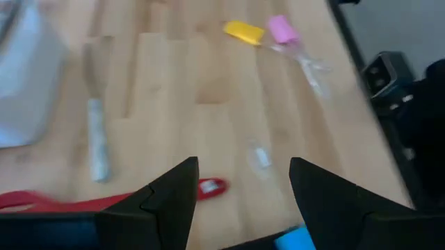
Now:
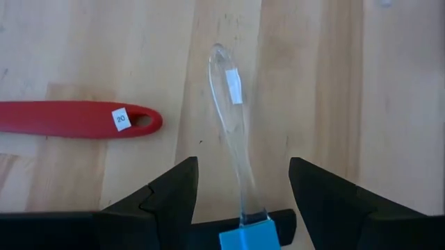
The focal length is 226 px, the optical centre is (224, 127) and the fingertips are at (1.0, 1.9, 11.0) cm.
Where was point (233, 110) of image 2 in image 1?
[263, 170]
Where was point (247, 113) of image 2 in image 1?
[272, 170]
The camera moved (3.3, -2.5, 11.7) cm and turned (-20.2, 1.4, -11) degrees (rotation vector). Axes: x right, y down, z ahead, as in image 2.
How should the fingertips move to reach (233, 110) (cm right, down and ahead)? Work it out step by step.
In image 1: (263, 170)
Lens distortion: small
With the camera's turn undone = (263, 170) rotated by (20.2, -1.4, 11) degrees = (256, 96)
Disparity in x = 256 - 233 = 23 px
Pixels from centre = 256 - 224 = 32 px
Depth = (focal length · move right - pixels from centre · move ahead) / disparity = (226 · 3.3 - 32 · 11.7) / 23 = (745.8 - 374.4) / 23 = 371.4 / 23 = 16.1 cm
Right of the camera = (x - centre x) · depth / focal length = (233 - 224) · 16.1 / 226 = 0.6 cm
Down from the camera = (y - centre y) · depth / focal length = (110 - 127) · 16.1 / 226 = -1.2 cm
From the fingertips = (right, down, depth) - fingertips = (0.6, -1.2, 16.1) - (1.0, 1.9, 11.0) = (-0.4, -3.1, 5.1) cm
Is that point where the fingertips would close? no
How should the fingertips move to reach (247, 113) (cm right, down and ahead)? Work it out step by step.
In image 1: (272, 170)
Lens distortion: small
With the camera's turn undone = (272, 170) rotated by (20.2, -1.4, 11) degrees = (264, 98)
Disparity in x = 264 - 247 = 17 px
Pixels from centre = 264 - 224 = 40 px
Depth = (focal length · move right - pixels from centre · move ahead) / disparity = (226 · 3.3 - 40 · 11.7) / 17 = (745.8 - 468) / 17 = 277.8 / 17 = 16.3 cm
Right of the camera = (x - centre x) · depth / focal length = (247 - 224) · 16.3 / 226 = 1.7 cm
Down from the camera = (y - centre y) · depth / focal length = (113 - 127) · 16.3 / 226 = -1.0 cm
From the fingertips = (right, down, depth) - fingertips = (1.7, -1.0, 16.3) - (1.0, 1.9, 11.0) = (0.7, -2.9, 5.3) cm
Is that point where the fingertips would close? no
